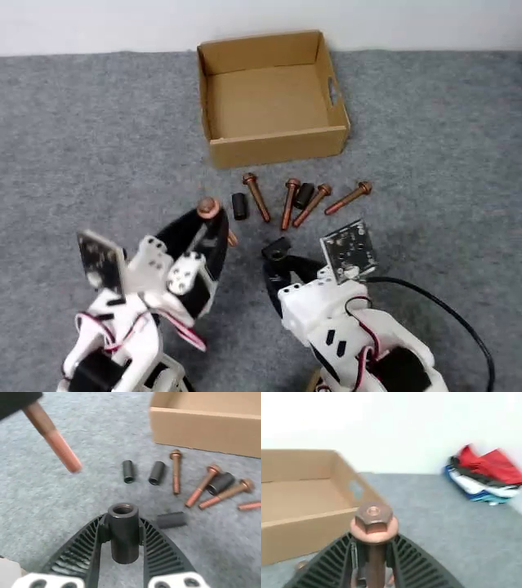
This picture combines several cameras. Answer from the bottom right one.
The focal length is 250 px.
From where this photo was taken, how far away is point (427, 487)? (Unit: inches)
25.9 inches
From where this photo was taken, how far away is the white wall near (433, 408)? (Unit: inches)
24.0 inches
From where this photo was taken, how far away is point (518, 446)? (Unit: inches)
27.9 inches
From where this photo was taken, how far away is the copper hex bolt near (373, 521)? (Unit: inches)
4.2 inches
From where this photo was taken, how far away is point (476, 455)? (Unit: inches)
30.8 inches
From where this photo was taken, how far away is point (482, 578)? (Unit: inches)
16.9 inches
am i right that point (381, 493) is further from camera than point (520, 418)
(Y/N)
N
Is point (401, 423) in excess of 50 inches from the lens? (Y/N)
N
